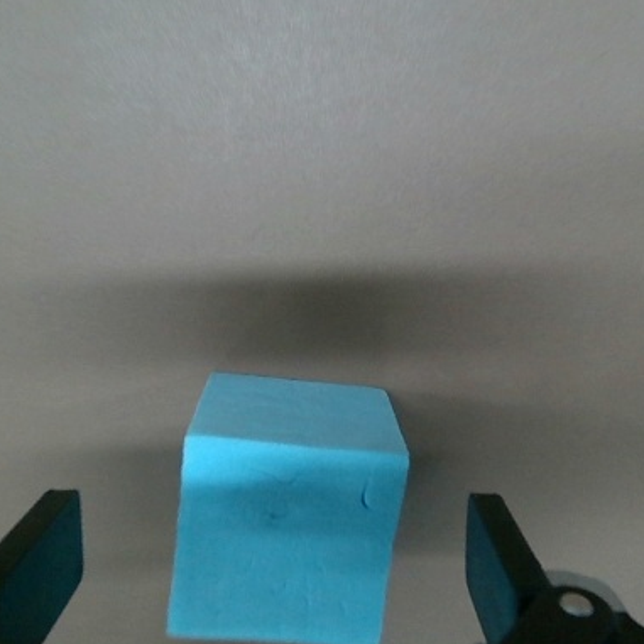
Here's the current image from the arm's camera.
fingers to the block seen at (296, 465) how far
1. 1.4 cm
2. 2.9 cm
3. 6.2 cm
1
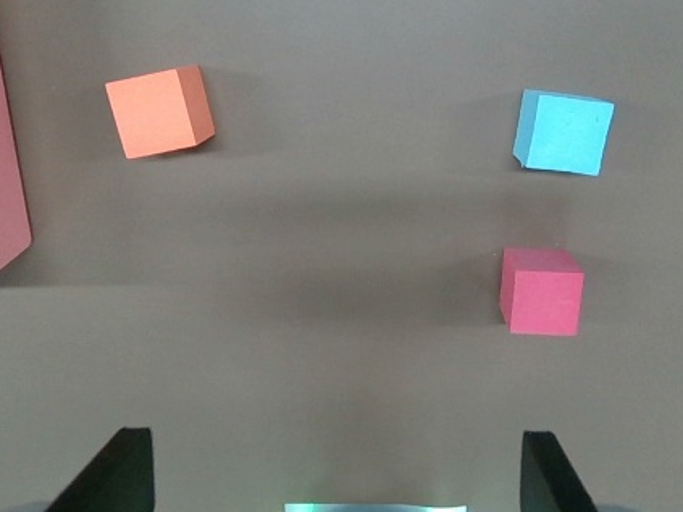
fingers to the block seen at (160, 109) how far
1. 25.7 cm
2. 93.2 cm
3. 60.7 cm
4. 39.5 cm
4
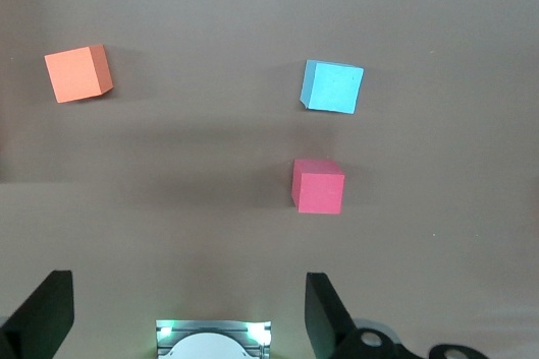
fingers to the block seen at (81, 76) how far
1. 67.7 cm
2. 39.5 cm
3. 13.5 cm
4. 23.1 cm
2
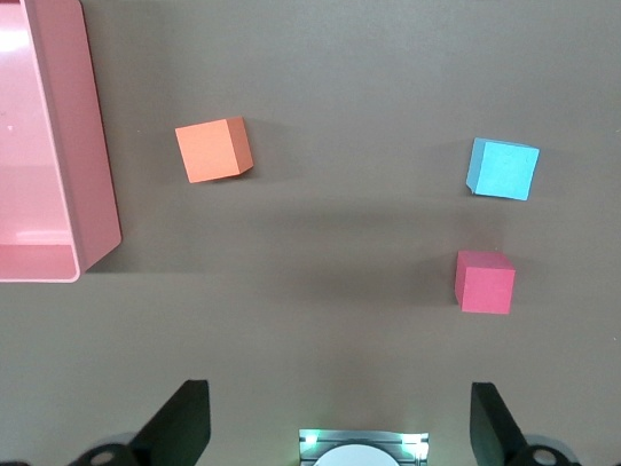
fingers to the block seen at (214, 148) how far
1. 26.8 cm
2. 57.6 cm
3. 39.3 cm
3
